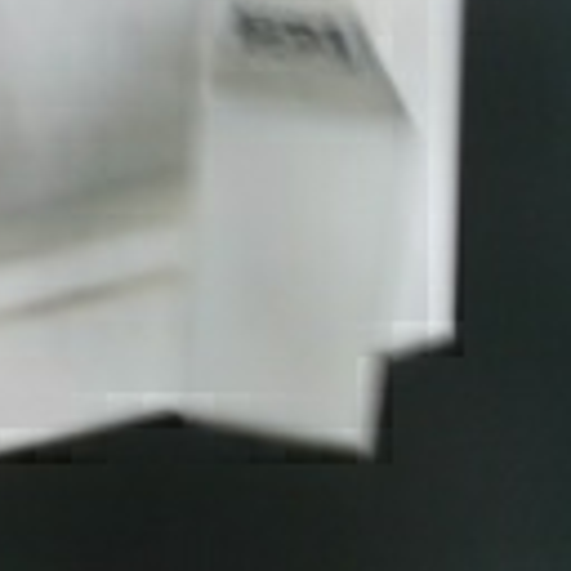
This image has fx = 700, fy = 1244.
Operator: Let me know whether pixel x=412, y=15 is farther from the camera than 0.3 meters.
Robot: No.
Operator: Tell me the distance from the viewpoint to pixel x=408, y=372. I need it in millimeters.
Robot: 226
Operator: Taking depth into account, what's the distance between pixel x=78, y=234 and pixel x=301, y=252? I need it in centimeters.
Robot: 9.2
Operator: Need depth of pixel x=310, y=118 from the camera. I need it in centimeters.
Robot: 10.3
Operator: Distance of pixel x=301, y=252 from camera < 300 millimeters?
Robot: Yes.
